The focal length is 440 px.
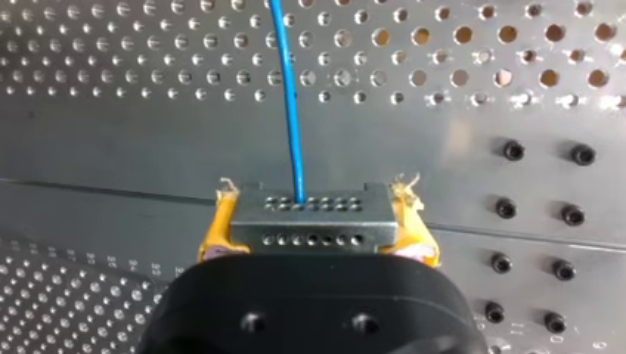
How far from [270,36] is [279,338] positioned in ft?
0.695

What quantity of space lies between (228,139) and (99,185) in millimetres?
115

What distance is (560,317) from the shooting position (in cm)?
23.3

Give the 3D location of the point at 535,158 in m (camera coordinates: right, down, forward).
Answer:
(0.108, -0.015, 0.220)

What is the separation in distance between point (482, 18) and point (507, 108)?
0.146ft

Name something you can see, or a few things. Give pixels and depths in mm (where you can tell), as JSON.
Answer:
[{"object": "grey connector", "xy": [310, 214], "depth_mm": 113}, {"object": "perforated table", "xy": [111, 44], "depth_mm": 287}, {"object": "blue cable", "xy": [288, 95]}]

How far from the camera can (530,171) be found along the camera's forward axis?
0.222 meters

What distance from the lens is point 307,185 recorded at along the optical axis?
265 mm

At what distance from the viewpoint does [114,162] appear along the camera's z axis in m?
0.312

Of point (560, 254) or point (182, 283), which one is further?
point (560, 254)

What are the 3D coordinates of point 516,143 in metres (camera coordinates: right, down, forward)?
(0.098, -0.022, 0.218)

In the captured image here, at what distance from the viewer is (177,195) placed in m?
0.301

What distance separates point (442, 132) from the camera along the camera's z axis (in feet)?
0.759

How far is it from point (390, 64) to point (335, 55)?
0.030 m

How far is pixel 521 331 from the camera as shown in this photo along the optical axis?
9.55 inches

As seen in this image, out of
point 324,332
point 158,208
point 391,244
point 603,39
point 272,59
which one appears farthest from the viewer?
point 158,208

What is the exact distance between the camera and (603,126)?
0.676 ft

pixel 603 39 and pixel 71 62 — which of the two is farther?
pixel 71 62
